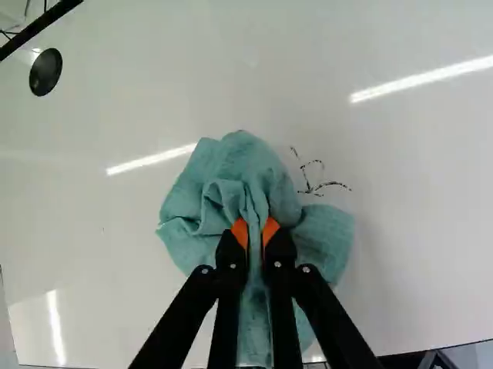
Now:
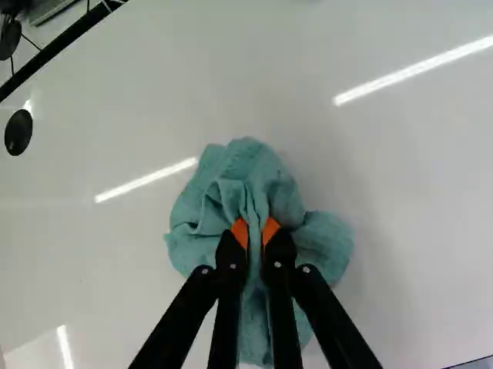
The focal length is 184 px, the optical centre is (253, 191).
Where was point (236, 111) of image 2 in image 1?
[293, 59]
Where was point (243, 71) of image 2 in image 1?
[305, 17]
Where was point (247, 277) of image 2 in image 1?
moved
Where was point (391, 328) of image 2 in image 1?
[439, 295]
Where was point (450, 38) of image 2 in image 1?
out of view
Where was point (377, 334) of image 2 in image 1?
[424, 300]
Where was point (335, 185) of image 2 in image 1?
[396, 144]
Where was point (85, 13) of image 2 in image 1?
out of view
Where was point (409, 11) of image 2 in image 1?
out of view
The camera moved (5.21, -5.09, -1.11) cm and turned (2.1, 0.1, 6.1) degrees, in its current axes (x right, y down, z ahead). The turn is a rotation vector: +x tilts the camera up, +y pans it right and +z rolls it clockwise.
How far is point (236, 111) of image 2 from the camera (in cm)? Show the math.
In image 1: (293, 59)
Lens distortion: small
Corrected for the turn = (293, 59) rotated by (-2.1, -0.1, -6.1) degrees = (278, 66)
Shift in y = 66 - 111 = -45 px
Pixels from centre = 66 - 191 = -125 px
Depth = (focal length × move down - pixels from centre × move ahead) / shift = (184 × (-5.09) - (-125) × (-1.11)) / (-45) = (-936.56 - 138.75) / (-45) = -1075.31 / (-45) = 23.9 cm
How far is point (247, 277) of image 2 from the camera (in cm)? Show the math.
In image 1: it moved, so can't triangulate
Estimated depth ≈ 12.7 cm
